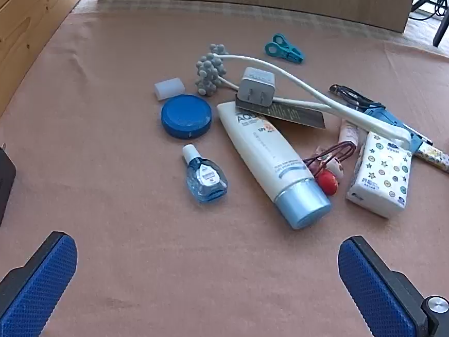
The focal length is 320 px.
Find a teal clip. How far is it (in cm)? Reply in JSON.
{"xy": [284, 49], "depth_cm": 38.3}
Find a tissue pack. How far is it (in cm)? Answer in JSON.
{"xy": [382, 174], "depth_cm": 25.7}
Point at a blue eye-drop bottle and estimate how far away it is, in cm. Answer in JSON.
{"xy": [205, 177], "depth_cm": 26.0}
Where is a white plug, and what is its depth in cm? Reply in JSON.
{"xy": [257, 89], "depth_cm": 31.1}
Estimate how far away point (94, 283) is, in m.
0.215
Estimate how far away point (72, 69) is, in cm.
36.1
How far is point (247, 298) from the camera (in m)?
0.217
